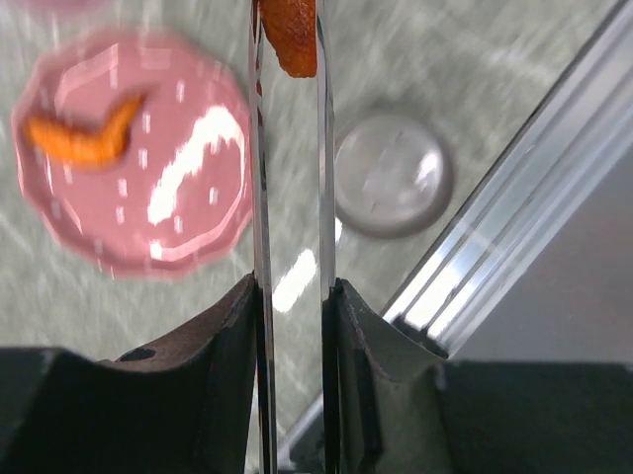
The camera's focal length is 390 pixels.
1. I'm checking: the spot at pixel x=343, y=292 further than 30 cm from the camera?
(A) No
(B) Yes
(A) No
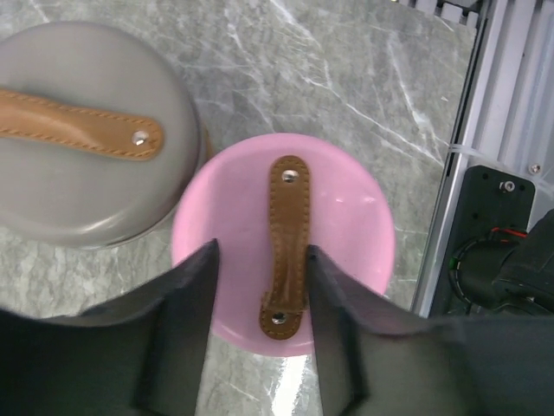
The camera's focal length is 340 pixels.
2. I'm checking: the spot at pixel x=392, y=124 further than 17 cm from the camera?
(A) No
(B) Yes
(B) Yes
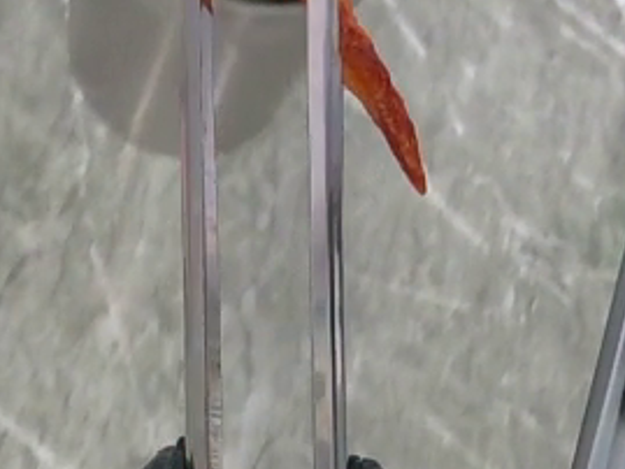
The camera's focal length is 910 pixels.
3. I'm checking: the spot at pixel x=454, y=182 further than 20 cm from the camera?
(A) Yes
(B) No
(A) Yes
